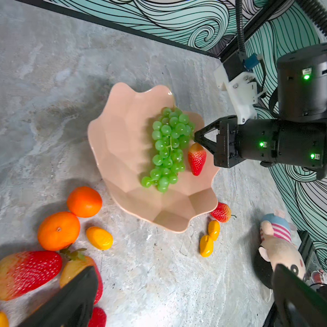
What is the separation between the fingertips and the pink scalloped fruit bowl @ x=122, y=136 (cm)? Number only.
26.9
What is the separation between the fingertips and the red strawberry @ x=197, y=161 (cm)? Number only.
27.5
